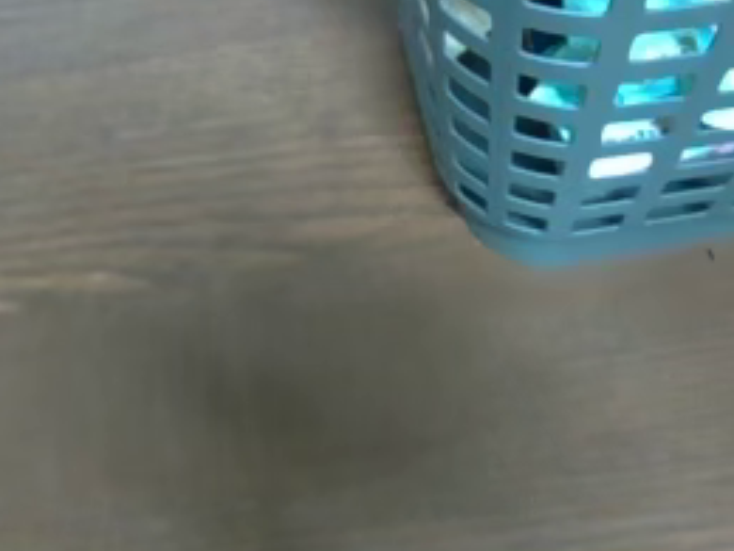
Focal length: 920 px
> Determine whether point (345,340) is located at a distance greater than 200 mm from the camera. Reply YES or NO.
YES.
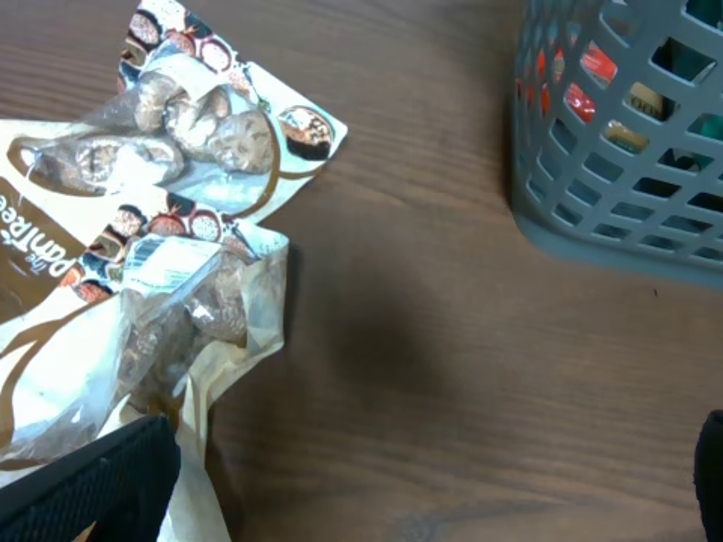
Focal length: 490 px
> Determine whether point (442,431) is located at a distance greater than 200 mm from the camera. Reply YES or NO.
YES.
